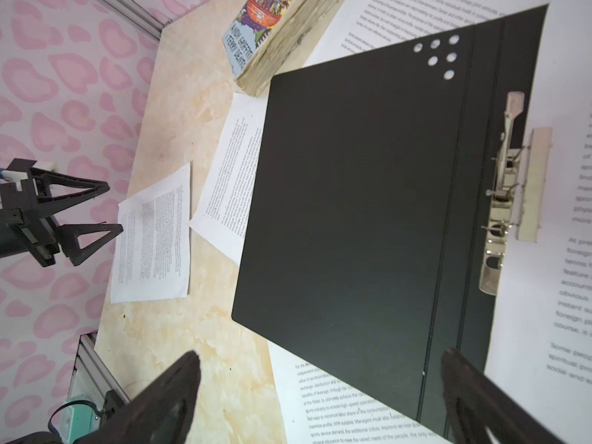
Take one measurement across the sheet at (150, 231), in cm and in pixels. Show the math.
True span ≈ 20.8 cm
Opposite edges: (150, 186), (150, 300)
Span in the image = 300 − 186 = 114 px
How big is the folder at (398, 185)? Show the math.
True span ≈ 30.6 cm
Opposite edges: (364, 392), (424, 37)
Span in the image = √((424 − 364)² + (392 − 37)²) = 360 px
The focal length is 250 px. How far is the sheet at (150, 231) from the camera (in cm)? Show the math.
Depth = focal length × true span ÷ span in the image = 250 × 20.8 ÷ 114 = 45.6 cm
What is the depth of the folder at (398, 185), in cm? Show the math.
Depth = focal length × true span ÷ span in the image = 250 × 30.6 ÷ 360 = 21.2 cm
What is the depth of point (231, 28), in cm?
37.8
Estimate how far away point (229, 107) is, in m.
0.39
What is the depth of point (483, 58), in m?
0.20
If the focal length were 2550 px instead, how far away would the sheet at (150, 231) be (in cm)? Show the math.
Depth = focal length × true span ÷ span in the image = 2550 × 20.8 ÷ 114 = 465.3 cm
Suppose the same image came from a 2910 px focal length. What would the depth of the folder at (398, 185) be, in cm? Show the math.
Depth = focal length × true span ÷ span in the image = 2910 × 30.6 ÷ 360 = 247.3 cm
